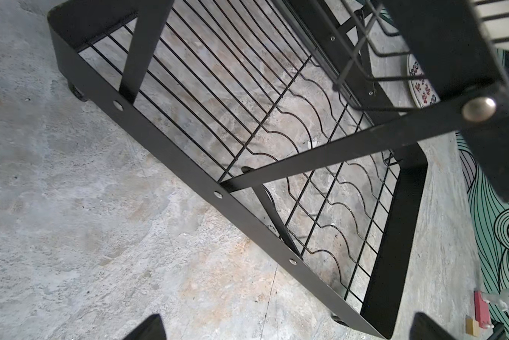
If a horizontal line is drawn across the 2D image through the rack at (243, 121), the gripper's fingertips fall below it.
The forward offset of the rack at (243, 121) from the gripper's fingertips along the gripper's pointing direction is 24.0 centimetres.
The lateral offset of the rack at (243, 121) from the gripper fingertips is 4.9 centimetres to the left.
